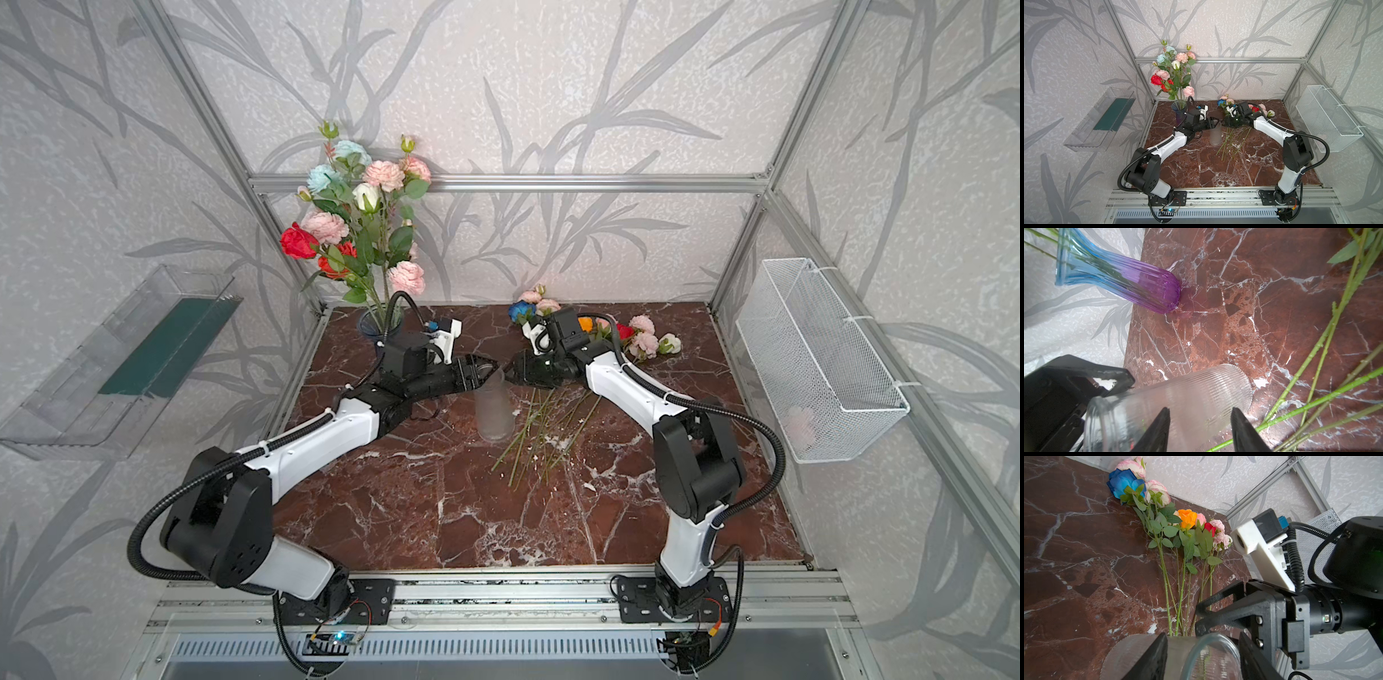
Estimate depth: the surface at (1069, 477). (Unit: inches)
9.8 inches
Estimate depth: the surface at (1285, 600). (Unit: inches)
4.7 inches
Estimate depth: the surface at (1328, 498). (Unit: inches)
19.8 inches
Estimate depth: the surface at (1331, 487). (Unit: inches)
19.4 inches
